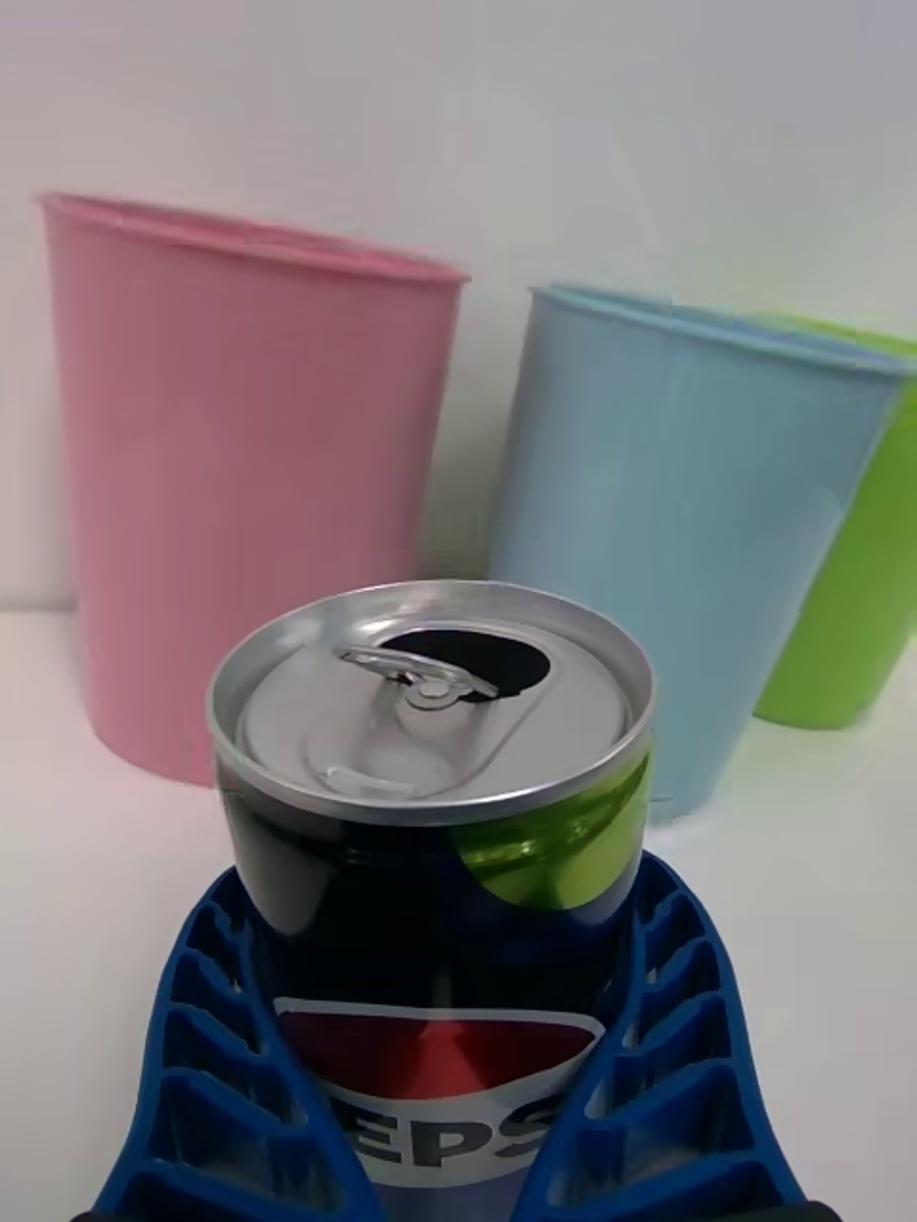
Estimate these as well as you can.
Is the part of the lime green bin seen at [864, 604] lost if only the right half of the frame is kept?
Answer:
no
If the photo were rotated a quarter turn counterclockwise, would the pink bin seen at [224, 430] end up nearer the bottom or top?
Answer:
bottom
